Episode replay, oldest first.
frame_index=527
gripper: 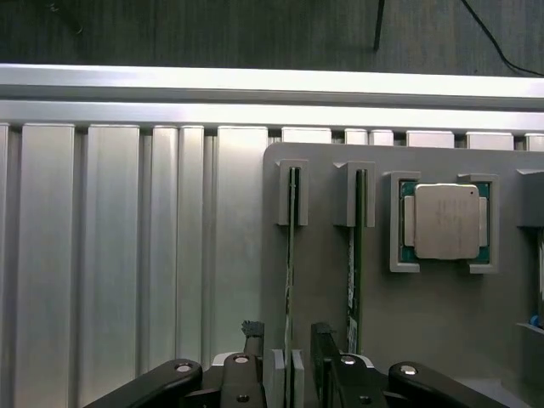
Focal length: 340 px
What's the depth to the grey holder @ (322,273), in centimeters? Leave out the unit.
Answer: 19.9
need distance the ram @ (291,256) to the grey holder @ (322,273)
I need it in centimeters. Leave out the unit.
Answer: 2.9
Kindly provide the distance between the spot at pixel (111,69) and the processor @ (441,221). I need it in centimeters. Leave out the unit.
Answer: 21.9
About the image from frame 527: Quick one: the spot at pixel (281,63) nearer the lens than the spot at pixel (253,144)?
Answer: nope
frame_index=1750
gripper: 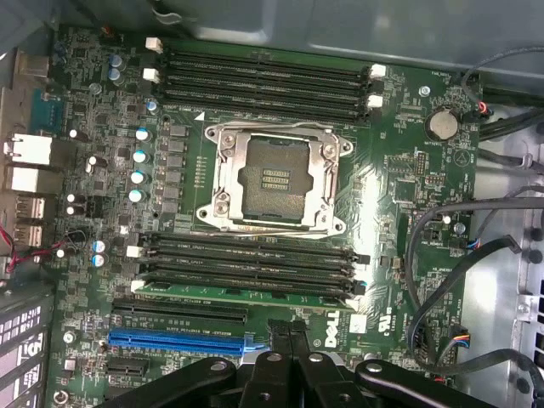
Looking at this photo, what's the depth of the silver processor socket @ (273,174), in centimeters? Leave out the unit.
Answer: 23.1
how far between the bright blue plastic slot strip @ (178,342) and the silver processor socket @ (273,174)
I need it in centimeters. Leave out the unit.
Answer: 12.9
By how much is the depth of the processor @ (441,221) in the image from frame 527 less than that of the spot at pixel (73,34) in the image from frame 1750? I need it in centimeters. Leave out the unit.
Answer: 4.0
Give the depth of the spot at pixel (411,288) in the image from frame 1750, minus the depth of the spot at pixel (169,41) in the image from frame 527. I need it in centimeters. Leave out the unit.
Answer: -81.6
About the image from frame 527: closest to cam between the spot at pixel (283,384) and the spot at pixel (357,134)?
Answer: spot at pixel (283,384)
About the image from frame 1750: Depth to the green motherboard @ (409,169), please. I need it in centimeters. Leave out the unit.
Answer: 23.8
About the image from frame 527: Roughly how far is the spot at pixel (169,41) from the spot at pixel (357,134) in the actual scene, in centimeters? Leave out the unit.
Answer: 103.0
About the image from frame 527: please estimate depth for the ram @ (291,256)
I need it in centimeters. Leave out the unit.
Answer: 18.1
